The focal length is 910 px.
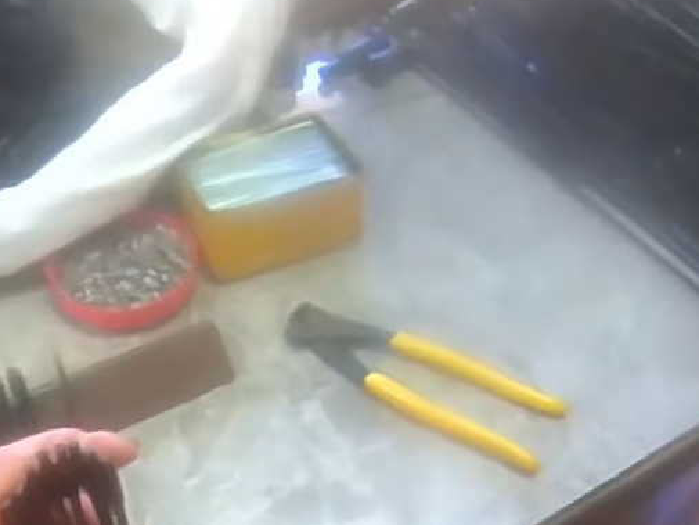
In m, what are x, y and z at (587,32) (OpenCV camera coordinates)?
(0.185, -0.178, 0.722)

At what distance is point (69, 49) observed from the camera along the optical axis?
593 mm

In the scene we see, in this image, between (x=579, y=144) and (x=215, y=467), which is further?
(x=579, y=144)

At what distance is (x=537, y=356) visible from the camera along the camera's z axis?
0.55 meters

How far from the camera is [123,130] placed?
56.0 centimetres

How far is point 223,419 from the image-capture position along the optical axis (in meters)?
0.50

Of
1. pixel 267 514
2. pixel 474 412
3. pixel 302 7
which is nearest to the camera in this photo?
pixel 267 514

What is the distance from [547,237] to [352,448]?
21.9cm

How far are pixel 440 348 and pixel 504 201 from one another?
15.7cm

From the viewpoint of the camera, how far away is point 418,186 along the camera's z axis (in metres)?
0.65

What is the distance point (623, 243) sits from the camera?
613 millimetres

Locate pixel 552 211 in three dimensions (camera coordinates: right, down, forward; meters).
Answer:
(0.141, -0.035, 0.639)

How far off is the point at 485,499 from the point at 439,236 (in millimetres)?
205

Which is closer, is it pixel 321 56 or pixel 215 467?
pixel 215 467

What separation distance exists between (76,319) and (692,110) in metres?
0.46

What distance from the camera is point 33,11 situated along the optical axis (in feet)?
1.96

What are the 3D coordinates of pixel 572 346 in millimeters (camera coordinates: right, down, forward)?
(136, 52, 558)

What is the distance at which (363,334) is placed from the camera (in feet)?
1.79

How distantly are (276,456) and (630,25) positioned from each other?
0.43 m

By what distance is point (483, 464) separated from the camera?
1.591 feet

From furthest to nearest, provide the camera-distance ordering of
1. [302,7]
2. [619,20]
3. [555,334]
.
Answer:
1. [302,7]
2. [619,20]
3. [555,334]

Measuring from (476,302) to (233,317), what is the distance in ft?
0.51

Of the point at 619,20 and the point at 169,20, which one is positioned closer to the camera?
the point at 169,20
